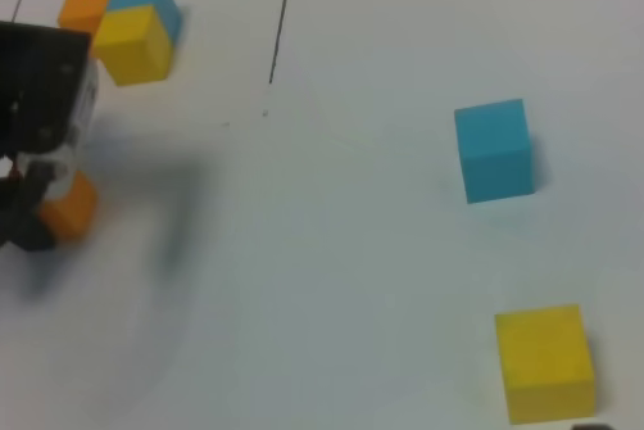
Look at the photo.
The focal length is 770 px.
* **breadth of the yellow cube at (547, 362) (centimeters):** 4.1
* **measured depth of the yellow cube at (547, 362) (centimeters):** 35.4
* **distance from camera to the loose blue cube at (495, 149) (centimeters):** 43.1
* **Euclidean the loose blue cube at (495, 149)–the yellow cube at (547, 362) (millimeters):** 135
